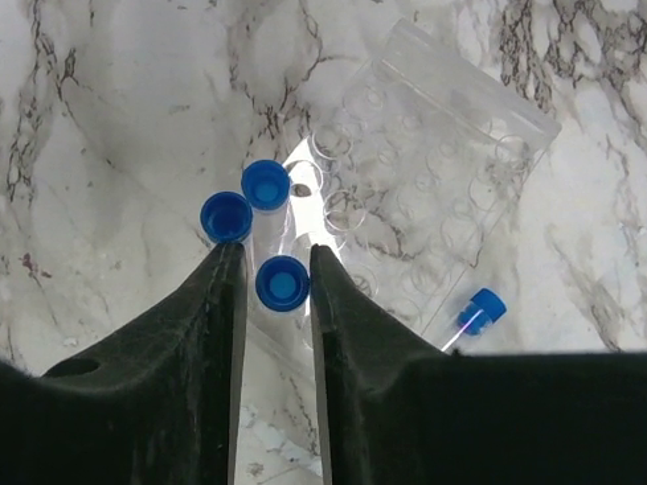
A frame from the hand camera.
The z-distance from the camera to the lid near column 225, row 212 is 14.4 centimetres.
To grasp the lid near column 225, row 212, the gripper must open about 1.3 centimetres.
